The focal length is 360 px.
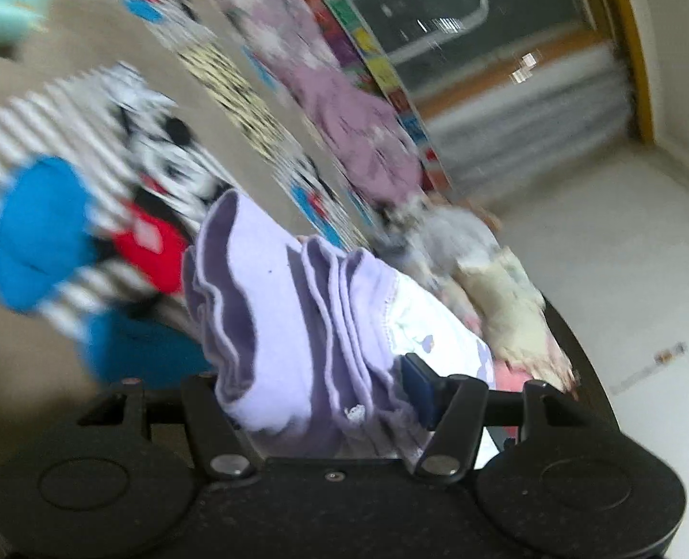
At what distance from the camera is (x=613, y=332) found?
1225 millimetres

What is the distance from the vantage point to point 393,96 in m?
1.514

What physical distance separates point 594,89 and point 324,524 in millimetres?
2292

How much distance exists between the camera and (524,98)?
1.524 m

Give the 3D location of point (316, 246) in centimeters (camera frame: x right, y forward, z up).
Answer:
(-1.1, 14.1, 1.3)

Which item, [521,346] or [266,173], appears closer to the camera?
[266,173]

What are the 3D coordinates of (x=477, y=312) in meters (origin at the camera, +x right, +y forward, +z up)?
(0.386, 0.986, -0.095)

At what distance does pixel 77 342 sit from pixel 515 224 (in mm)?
2108

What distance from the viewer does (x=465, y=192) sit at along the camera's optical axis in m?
1.864

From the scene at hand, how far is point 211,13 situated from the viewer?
0.749 metres

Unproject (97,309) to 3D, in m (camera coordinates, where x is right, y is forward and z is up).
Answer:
(-0.157, 0.187, -0.019)

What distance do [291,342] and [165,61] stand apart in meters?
0.518

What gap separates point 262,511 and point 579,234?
6.644 feet

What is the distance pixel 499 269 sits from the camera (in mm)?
1047

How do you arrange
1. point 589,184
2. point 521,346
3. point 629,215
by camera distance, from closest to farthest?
point 521,346, point 629,215, point 589,184

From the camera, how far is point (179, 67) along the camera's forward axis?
444 mm

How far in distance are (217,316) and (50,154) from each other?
21.6cm

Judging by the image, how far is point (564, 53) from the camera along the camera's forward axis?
4.471ft

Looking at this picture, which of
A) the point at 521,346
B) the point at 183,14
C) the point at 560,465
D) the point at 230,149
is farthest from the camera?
the point at 521,346

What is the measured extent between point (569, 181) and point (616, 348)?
44.27 inches

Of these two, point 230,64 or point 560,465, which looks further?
point 230,64

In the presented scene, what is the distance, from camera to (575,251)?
1565 mm

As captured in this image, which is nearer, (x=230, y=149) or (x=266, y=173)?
(x=230, y=149)
